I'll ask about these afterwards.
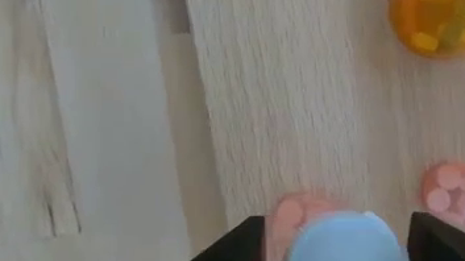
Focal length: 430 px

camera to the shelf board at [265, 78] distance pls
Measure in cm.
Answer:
The camera is 14.7 cm from the shelf board at [265, 78].
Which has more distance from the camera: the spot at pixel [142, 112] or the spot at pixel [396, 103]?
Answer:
The farther one is the spot at pixel [142, 112].
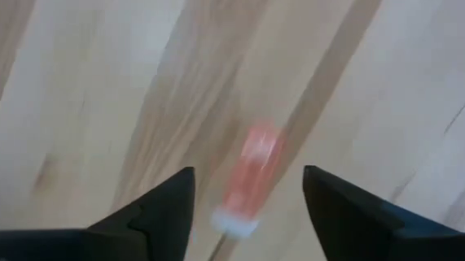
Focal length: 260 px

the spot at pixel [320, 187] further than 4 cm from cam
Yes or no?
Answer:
Yes
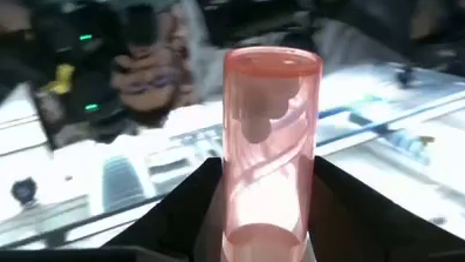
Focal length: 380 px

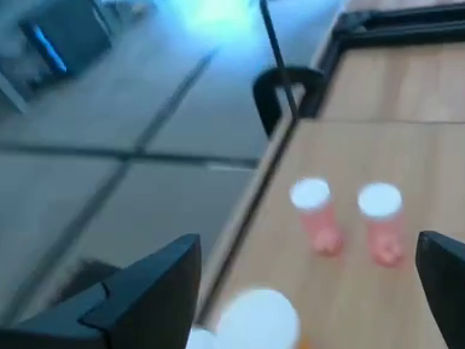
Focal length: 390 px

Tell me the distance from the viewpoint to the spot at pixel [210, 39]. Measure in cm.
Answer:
I'd estimate 286.0 cm.
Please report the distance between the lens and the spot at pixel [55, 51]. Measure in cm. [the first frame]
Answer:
Its depth is about 19.4 cm.
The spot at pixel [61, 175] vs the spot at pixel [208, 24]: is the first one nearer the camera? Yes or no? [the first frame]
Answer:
No
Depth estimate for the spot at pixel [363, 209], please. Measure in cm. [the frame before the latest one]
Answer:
The depth is 7.3 cm.
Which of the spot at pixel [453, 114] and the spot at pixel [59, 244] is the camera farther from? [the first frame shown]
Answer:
The spot at pixel [59, 244] is further.
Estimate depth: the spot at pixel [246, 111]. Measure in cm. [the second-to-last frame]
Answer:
That's 8.9 cm.
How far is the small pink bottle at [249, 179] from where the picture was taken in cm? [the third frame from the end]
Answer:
I'd say 17.3 cm.
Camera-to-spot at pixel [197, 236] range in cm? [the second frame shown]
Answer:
18.0 cm from the camera.
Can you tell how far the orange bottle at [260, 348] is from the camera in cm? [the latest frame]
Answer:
Roughly 19.0 cm from the viewpoint.
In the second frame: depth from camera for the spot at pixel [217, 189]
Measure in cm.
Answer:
Estimated at 17.5 cm.
